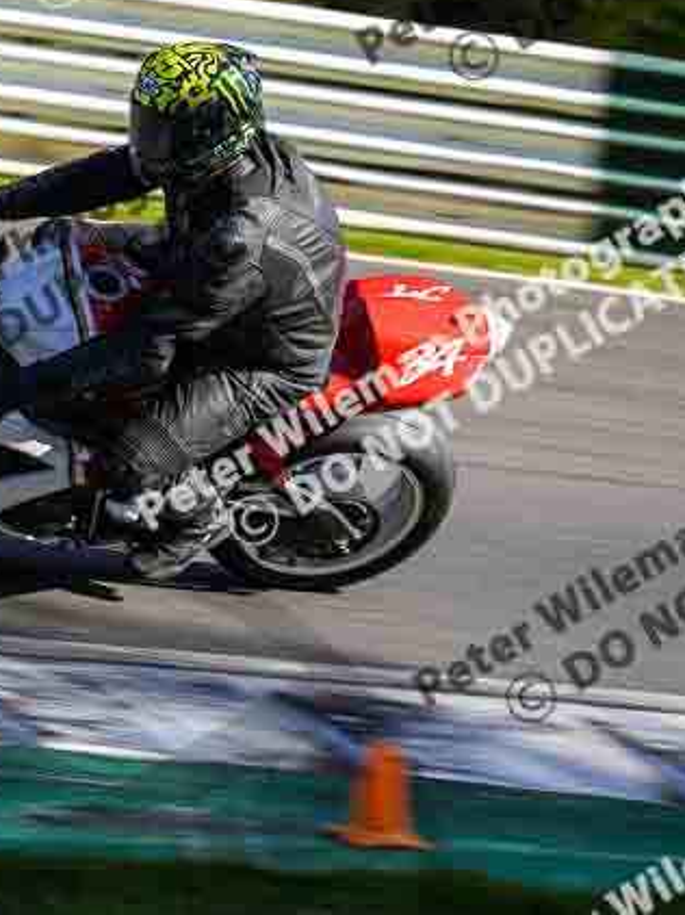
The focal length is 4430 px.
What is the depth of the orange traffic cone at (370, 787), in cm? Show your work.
Edges: (378, 738), (378, 848)
True size ≈ 29.0 cm
Apparent size = 848 − 738 = 110 px
Depth = focal length × true size / apparent size = 4430 × 29.0 / 110 = 1167.9 cm
